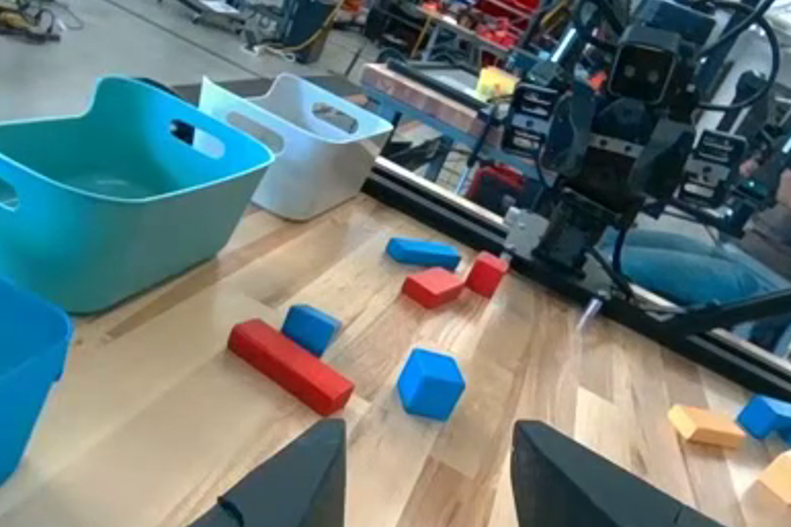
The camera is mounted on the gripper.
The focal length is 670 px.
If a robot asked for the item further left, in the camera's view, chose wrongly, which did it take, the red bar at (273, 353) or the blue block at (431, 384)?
the blue block
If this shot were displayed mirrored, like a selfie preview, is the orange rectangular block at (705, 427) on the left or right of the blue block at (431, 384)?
left
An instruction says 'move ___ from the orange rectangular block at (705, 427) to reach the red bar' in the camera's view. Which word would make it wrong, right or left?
right
